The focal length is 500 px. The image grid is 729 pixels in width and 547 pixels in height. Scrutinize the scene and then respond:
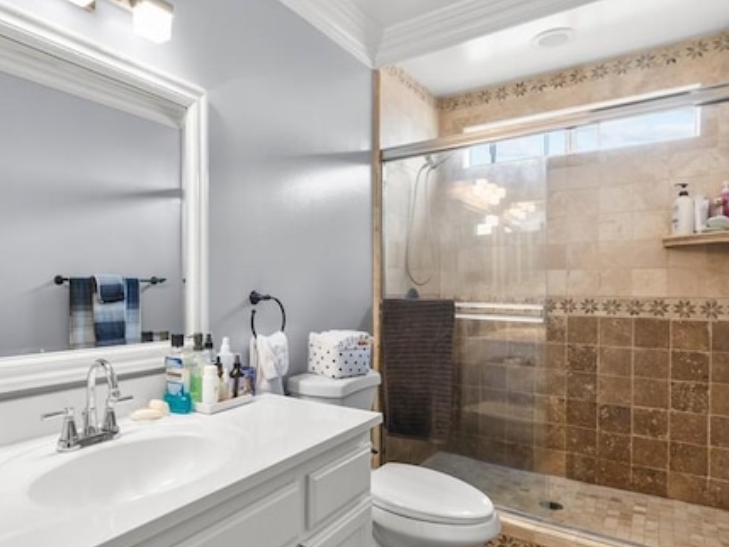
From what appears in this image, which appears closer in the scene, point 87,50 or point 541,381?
point 87,50

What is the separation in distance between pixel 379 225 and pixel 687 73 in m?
1.78

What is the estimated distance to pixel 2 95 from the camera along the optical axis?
3.67 feet

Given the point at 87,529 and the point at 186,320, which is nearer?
the point at 87,529

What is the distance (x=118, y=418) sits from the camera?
4.25 feet

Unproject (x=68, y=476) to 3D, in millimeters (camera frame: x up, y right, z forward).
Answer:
(-435, -633, 977)

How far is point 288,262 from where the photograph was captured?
6.65ft

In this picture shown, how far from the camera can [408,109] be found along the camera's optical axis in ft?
10.1

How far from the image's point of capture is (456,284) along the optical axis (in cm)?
254

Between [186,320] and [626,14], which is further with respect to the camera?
[626,14]

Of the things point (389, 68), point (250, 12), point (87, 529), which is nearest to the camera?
point (87, 529)

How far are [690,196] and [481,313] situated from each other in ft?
4.30

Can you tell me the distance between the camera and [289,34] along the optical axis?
2098 mm

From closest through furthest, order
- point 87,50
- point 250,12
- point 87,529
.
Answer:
point 87,529 → point 87,50 → point 250,12

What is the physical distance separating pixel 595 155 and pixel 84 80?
2717mm

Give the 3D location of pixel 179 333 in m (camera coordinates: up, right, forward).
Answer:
(-0.19, -0.59, 1.51)

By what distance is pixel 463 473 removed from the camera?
2.48 meters

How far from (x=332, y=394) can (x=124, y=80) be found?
4.16ft

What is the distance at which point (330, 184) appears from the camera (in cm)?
233

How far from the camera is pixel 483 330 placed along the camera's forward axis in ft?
8.14

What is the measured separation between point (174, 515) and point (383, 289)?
197 centimetres

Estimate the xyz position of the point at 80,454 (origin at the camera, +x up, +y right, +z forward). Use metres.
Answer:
(-0.40, -0.63, 1.02)

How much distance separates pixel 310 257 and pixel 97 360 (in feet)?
3.64
